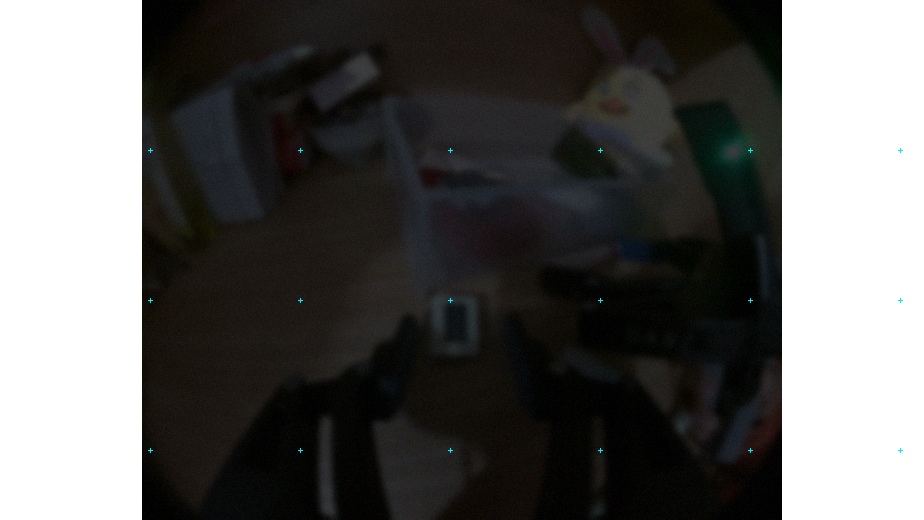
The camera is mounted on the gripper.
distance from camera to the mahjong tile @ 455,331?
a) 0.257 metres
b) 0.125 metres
b
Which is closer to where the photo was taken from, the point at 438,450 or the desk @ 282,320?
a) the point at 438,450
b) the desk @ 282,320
a
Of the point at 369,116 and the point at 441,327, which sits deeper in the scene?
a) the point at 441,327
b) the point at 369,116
b
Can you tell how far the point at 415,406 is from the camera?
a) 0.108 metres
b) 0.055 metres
a
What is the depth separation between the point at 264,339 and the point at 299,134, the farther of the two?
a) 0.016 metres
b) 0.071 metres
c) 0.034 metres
b
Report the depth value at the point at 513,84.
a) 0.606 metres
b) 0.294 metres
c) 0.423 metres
b
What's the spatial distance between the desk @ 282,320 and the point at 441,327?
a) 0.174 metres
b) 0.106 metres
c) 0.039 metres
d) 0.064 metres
b
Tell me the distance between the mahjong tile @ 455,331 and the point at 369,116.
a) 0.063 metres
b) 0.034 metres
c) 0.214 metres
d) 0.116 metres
c
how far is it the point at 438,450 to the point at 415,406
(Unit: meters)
0.027 metres.
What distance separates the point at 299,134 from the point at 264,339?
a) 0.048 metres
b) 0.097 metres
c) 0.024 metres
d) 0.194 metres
d
